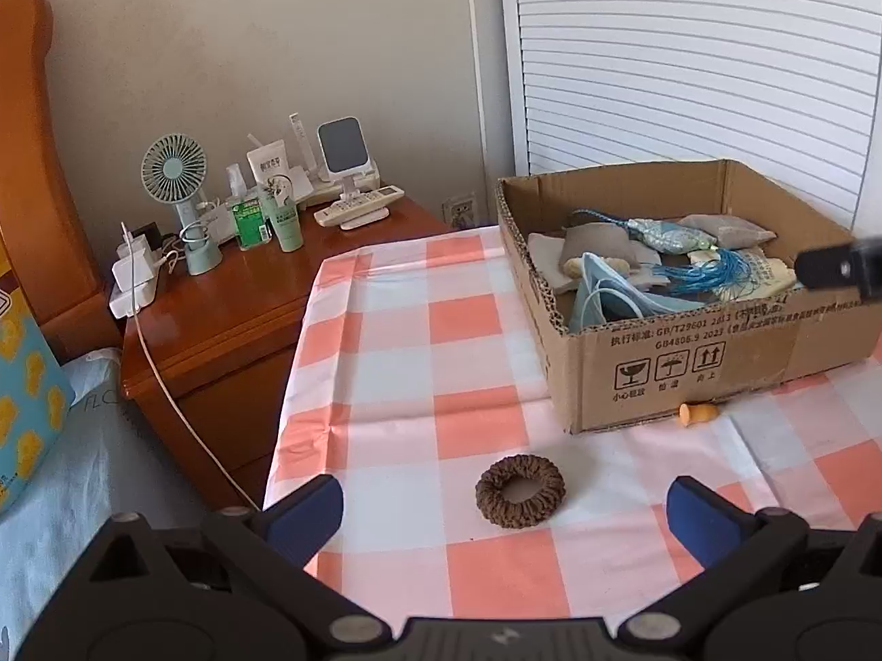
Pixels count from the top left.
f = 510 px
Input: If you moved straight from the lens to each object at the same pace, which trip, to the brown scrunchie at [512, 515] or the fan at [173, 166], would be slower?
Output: the fan
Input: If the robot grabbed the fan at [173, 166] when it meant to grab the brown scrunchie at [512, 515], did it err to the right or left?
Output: left
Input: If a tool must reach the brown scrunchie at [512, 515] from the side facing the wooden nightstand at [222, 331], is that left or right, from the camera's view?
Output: left
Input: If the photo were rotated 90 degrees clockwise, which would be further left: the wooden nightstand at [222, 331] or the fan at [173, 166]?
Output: the wooden nightstand
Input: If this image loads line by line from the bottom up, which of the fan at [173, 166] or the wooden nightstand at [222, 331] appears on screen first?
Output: the wooden nightstand
